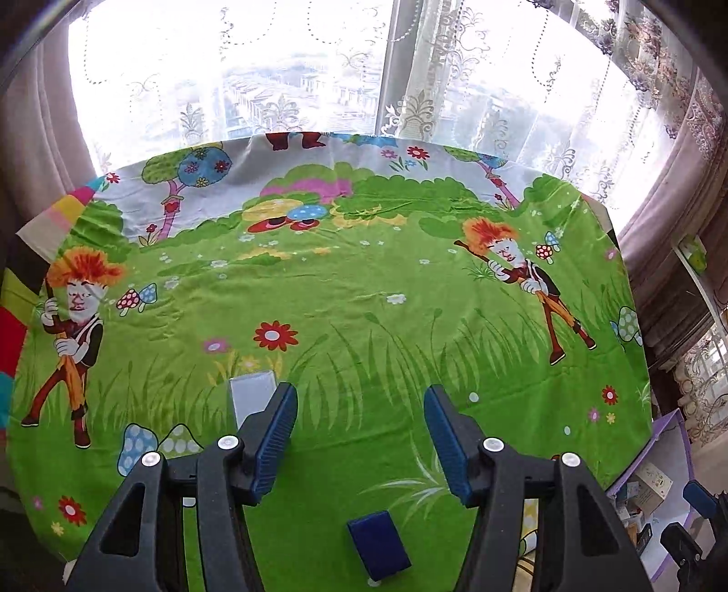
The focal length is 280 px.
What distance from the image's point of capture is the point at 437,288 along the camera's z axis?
304 mm

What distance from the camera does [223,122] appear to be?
0.374m

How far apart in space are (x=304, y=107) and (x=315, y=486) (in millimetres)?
560

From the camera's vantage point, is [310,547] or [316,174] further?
[316,174]

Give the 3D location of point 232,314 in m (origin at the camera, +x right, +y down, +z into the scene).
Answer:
(-0.125, 0.000, 0.257)

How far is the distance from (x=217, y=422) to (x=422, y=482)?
168 millimetres

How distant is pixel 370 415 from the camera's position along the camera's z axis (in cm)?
21.4

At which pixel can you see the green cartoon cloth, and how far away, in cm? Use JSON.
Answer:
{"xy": [364, 318], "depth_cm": 26.9}

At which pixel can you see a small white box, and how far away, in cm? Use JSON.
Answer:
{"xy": [253, 394], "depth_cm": 17.5}

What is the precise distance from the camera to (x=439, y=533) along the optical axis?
15.8cm

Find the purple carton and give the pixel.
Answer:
(673, 437)

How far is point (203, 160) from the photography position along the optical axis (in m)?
0.380

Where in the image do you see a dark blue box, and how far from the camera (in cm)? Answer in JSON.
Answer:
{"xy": [378, 544], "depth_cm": 13.5}

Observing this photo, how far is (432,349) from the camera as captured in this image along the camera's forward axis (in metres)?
0.256

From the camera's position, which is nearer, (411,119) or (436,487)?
(436,487)

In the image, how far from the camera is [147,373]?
20.7cm

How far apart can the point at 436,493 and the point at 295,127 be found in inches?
22.64

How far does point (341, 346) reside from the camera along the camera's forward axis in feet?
0.818

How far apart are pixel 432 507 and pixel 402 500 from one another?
0.081 feet

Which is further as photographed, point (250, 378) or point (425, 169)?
point (425, 169)

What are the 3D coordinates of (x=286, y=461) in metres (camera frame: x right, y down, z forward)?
(-0.054, 0.109, 0.185)
